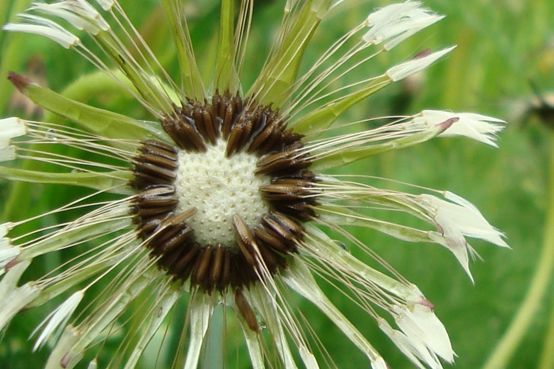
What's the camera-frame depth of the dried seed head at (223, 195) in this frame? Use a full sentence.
The distance between the lens and the dried seed head at (223, 195) is 0.101 m.
